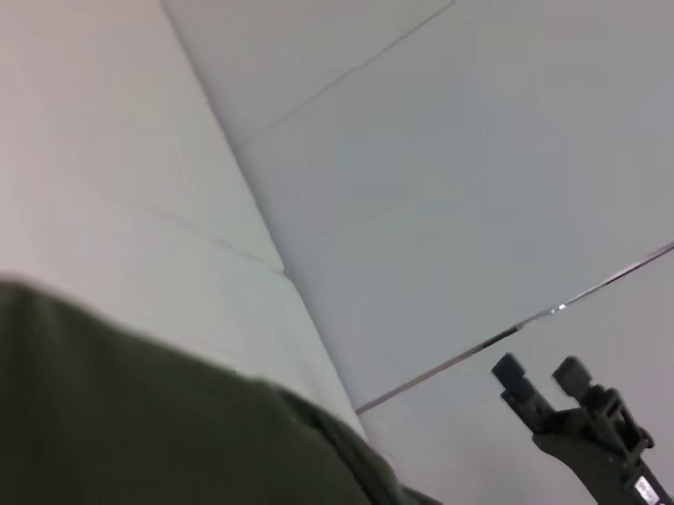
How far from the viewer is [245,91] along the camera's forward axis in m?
0.86

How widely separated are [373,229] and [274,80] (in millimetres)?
252

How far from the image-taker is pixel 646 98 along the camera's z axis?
685 mm

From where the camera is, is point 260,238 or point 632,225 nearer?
point 632,225

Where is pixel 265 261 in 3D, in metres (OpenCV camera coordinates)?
(-0.073, 0.006, 0.729)

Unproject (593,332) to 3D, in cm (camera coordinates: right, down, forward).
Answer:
(26.8, 7.8, 65.8)

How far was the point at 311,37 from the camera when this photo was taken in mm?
839

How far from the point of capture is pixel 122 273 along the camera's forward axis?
0.41 m

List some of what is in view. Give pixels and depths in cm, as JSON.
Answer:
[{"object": "wall", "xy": [421, 159], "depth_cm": 75.6}]

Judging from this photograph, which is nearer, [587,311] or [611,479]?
[611,479]

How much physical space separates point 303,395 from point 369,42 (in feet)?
1.50

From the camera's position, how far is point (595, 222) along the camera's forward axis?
67.7cm

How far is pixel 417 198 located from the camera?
74.9cm

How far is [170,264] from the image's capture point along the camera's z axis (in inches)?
19.00

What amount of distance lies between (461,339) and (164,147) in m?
0.37

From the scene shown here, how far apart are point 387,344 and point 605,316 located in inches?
9.02

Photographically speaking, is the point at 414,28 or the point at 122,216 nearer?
the point at 122,216

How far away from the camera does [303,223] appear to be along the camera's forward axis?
31.22 inches
